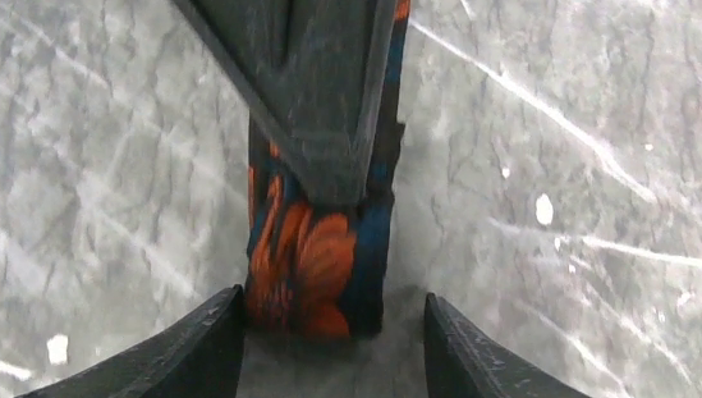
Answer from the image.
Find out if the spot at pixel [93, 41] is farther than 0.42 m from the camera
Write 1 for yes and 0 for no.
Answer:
0
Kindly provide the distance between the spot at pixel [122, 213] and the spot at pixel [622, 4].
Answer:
0.166 m
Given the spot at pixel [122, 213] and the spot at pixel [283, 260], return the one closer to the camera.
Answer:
the spot at pixel [283, 260]
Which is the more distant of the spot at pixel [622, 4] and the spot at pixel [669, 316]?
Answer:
the spot at pixel [622, 4]
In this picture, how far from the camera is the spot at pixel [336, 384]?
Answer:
0.148 m
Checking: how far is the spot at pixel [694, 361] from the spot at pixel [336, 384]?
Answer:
0.100 m
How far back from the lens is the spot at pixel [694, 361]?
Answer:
0.149 m
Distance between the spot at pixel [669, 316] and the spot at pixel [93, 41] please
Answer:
0.189 m
